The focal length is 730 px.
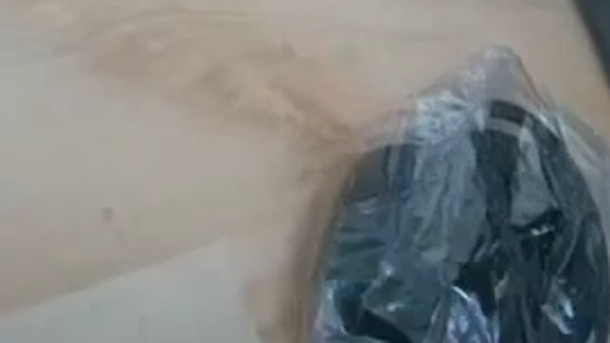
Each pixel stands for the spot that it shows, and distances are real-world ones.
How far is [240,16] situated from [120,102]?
26 millimetres

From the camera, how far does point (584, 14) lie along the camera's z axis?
0.601ft

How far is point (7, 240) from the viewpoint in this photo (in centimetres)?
8.4

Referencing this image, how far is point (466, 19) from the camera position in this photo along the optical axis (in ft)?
0.488

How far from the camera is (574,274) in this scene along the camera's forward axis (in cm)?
13.8

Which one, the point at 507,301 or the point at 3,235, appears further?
the point at 507,301

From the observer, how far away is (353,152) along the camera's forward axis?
4.65 inches

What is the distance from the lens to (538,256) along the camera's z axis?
131 millimetres

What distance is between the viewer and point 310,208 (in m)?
0.109

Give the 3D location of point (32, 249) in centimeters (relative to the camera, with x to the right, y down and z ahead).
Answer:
(-3.2, 0.9, 8.5)

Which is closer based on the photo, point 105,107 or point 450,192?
point 105,107

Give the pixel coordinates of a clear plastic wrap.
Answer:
[484,276]

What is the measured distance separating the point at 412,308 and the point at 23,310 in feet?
0.180

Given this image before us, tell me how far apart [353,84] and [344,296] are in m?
0.038

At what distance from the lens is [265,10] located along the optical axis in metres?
0.117

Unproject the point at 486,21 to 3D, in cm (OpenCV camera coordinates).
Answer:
(3.7, -3.0, 15.4)

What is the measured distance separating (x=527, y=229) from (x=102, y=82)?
0.076m

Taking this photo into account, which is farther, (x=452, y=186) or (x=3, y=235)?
(x=452, y=186)
